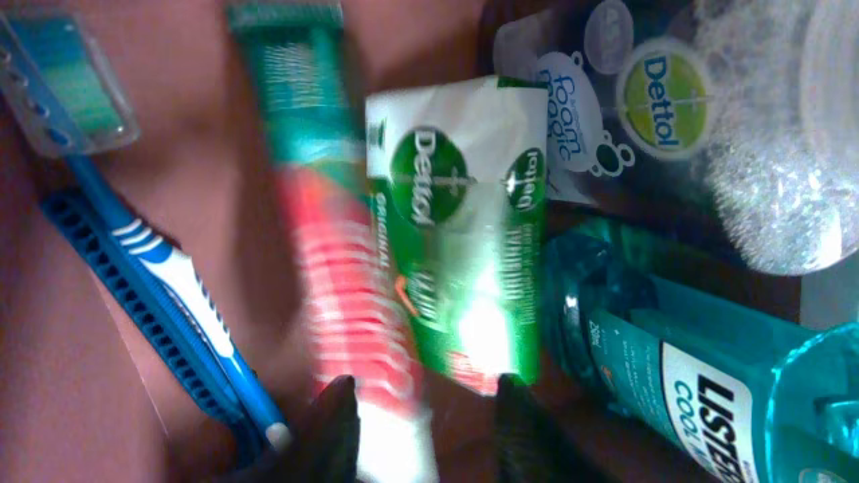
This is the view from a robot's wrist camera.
Input: Of the two sideways gaps around the mouthwash bottle located at <738, 381>, is the gap to the left border the larger one?
Output: yes
Input: If each object's y is its pixel distance from the top edge of the image, which is farther from zero, the toothbrush located at <51, 82> or the mouthwash bottle located at <738, 381>?
Output: the mouthwash bottle
Input: If a robot asked for the item further right, in the camera's view, chose wrongly, which did it take, the mouthwash bottle located at <738, 381> or the toothbrush located at <51, 82>?
Output: the toothbrush
Input: To bring the toothbrush located at <51, 82> to the middle of the view, should the image content be dragged left or right?
Output: right
